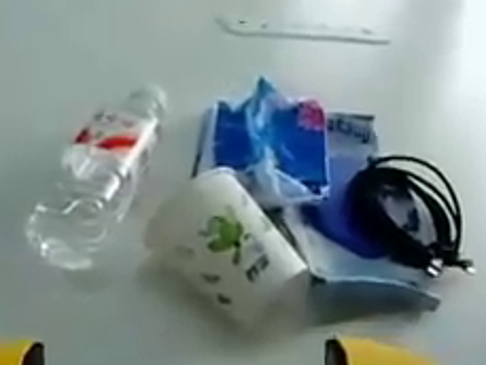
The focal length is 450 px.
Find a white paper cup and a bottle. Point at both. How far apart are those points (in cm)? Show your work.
White paper cup: at (211, 236), depth ≈ 24.5 cm
Bottle: at (75, 217), depth ≈ 28.0 cm
Gap across the image ≈ 8.5 cm
Depth gap = 28.0 − 24.5 = 3.5 cm
Straight-line distance = √(gap across the image² + depth gap²) = √(8.5² + 3.5²) = 9.2 cm
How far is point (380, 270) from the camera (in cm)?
29.5
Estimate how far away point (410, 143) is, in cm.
43.5
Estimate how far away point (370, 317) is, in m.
0.268
